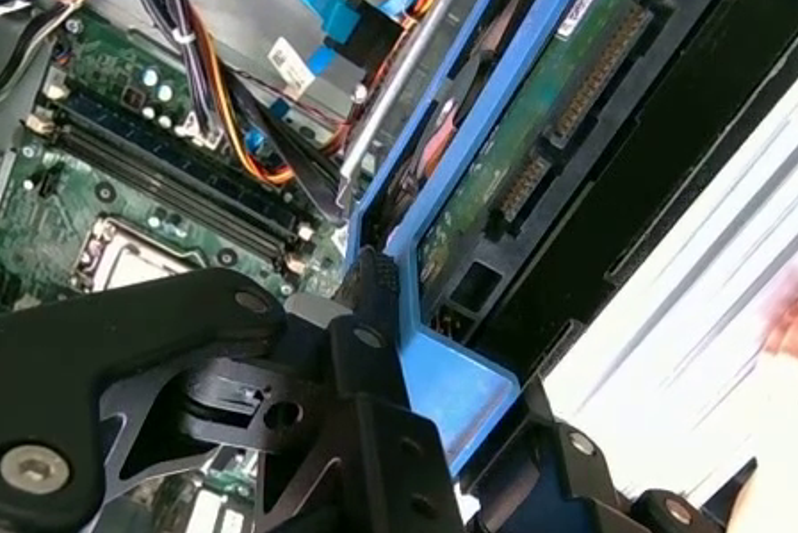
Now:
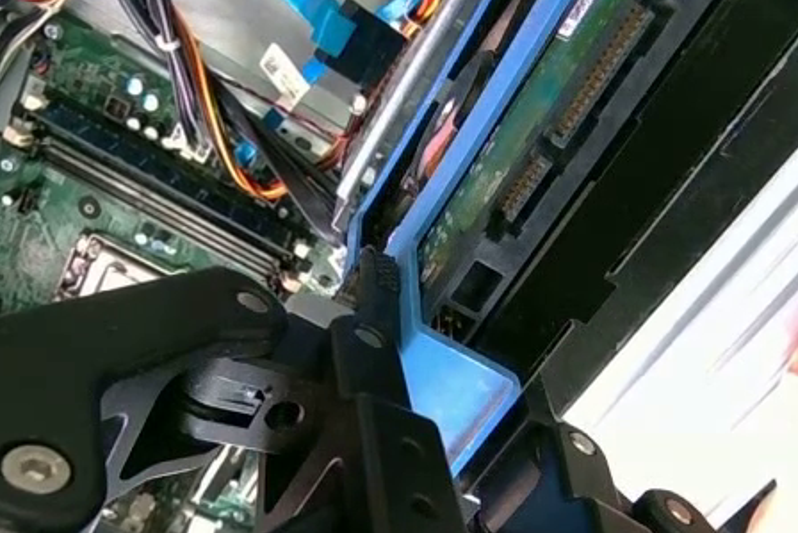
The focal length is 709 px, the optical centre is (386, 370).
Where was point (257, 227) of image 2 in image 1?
[264, 210]
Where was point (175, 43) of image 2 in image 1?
[191, 36]
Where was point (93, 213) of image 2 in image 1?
[109, 197]
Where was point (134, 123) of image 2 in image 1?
[149, 112]
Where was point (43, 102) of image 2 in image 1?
[65, 92]
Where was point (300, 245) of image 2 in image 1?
[304, 228]
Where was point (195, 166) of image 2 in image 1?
[205, 153]
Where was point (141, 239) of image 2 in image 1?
[154, 223]
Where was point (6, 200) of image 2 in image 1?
[27, 184]
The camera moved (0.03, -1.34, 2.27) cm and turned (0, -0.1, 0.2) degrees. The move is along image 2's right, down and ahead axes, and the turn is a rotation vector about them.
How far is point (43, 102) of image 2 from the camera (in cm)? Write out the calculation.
Same point in image 1: (65, 92)
Lens distortion: small
Corrected for the turn = (65, 92) rotated by (0, 0.1, -0.2) degrees = (66, 93)
Shift in x = 66 − 43 = 23 px
Pixels from centre = 66 − 386 = -320 px
Depth = (focal length × move right − pixels from centre × move ahead) ÷ shift = (709 × 0.03 − (-320) × 2.27) ÷ 23 = (21.27 − (-726.4)) ÷ 23 = 747.67 ÷ 23 = 32.5 cm
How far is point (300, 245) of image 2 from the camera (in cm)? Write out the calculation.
Same point in image 1: (304, 228)
Lens distortion: small
Corrected for the turn = (304, 228) rotated by (0, 0.1, -0.2) degrees = (305, 228)
Shift in y = 228 − 245 = -17 px
Pixels from centre = 228 − 370 = -142 px
Depth = (focal length × move down − pixels from centre × move ahead) ÷ shift = (709 × (-1.34) − (-142) × 2.27) ÷ (-17) = (-950.06 − (-322.34)) ÷ (-17) = -627.72 ÷ (-17) = 36.9 cm
